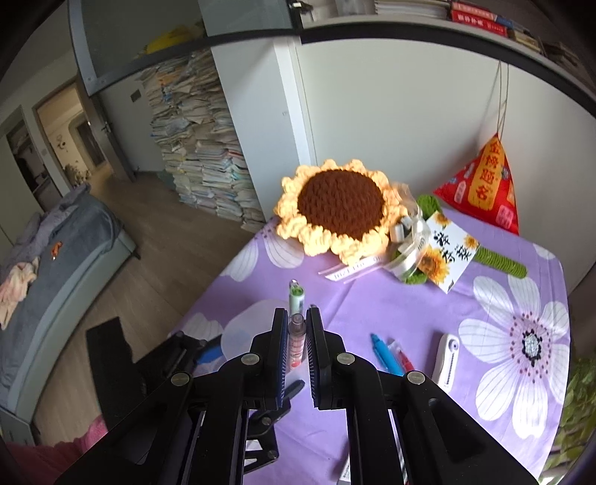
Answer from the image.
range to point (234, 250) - 114 cm.
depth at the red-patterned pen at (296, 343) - 12 cm.
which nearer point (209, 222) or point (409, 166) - Point (409, 166).
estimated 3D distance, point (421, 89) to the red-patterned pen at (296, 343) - 56 cm.
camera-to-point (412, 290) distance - 27 cm.
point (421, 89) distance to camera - 36 cm.
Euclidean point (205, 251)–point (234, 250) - 18 cm.
